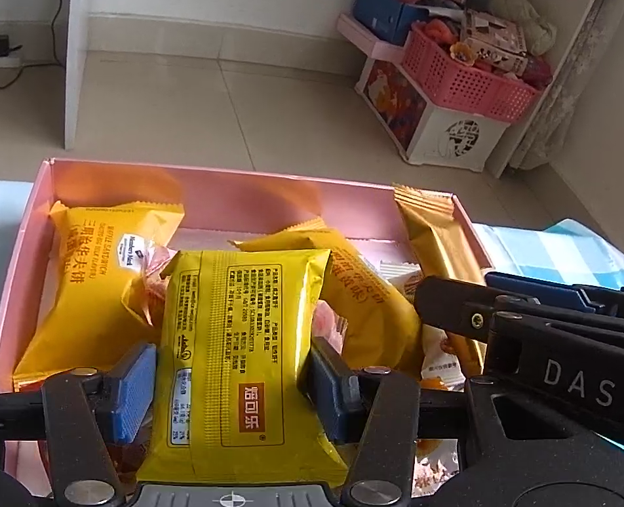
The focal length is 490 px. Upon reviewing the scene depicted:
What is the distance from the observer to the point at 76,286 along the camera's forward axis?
184 millimetres

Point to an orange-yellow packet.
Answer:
[364, 296]

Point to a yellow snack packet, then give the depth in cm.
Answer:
(233, 355), 13.8 cm

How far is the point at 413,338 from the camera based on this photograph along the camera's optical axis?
0.216m

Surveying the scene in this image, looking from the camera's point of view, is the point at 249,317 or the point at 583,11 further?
the point at 583,11

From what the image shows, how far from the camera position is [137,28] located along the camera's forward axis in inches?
39.96

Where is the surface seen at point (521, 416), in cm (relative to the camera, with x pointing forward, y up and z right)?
(8.6, -3.1, 4.2)

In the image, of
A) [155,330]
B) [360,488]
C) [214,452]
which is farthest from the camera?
[155,330]

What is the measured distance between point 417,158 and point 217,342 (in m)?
1.010

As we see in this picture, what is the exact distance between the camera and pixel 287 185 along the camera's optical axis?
27.9 cm

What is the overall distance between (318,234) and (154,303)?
0.093 m

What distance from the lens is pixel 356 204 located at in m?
0.302

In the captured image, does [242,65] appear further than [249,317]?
Yes

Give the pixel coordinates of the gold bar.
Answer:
(430,237)

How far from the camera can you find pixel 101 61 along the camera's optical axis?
98.7 cm

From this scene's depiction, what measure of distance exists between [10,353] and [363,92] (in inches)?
47.11

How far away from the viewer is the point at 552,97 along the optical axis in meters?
0.992

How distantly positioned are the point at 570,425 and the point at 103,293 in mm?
171

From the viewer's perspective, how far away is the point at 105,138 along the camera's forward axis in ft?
2.677

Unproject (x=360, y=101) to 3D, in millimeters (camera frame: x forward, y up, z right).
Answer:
(1224, 388, 132)
